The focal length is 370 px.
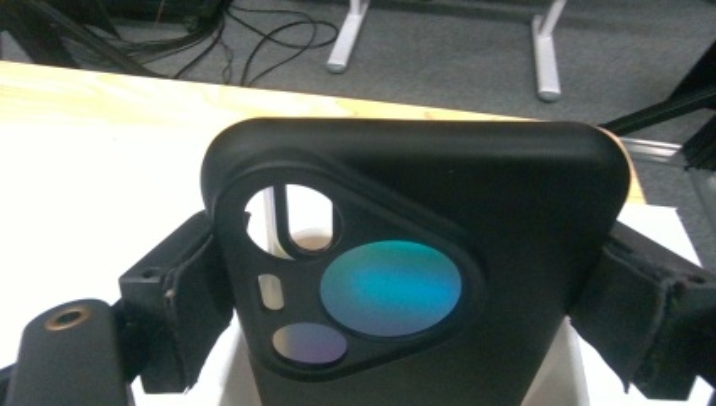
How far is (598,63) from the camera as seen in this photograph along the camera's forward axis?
140.5 centimetres

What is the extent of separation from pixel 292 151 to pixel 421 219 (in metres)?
0.026

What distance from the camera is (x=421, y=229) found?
0.069m

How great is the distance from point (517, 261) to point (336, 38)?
61.40 inches

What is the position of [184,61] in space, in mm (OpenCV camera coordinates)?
(-657, -536, 1394)

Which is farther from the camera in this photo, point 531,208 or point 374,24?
point 374,24

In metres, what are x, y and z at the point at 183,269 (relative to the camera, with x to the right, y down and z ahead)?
(-0.032, 0.013, 0.068)

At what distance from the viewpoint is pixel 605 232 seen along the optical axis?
7.0 cm

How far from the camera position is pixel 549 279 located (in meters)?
0.075

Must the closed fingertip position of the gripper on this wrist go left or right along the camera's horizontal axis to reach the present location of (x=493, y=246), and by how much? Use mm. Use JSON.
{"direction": "right", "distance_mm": 18}

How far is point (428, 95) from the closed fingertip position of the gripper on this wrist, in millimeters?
1262

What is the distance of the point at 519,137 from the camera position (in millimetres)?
64

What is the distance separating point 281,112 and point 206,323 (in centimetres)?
27.3

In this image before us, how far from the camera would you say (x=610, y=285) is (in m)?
0.073

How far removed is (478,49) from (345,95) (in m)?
0.586

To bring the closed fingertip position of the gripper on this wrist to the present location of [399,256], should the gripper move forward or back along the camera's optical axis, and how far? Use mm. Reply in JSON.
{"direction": "back", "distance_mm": 39}

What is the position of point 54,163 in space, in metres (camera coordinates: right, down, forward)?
(-0.220, -0.028, 0.265)

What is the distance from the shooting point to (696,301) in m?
0.062

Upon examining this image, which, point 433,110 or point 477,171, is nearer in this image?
point 477,171

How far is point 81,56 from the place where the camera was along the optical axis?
132.9cm

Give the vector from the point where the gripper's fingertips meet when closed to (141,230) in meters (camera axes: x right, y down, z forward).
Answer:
(-0.147, 0.012, 0.121)

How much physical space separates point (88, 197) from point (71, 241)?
0.034m

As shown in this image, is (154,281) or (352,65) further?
(352,65)

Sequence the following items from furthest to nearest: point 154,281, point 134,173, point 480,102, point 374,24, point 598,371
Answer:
1. point 374,24
2. point 480,102
3. point 134,173
4. point 598,371
5. point 154,281

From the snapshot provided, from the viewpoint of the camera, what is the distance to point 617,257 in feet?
0.235

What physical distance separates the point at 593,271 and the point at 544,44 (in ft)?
5.221

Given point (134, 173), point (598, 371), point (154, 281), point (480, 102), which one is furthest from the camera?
point (480, 102)
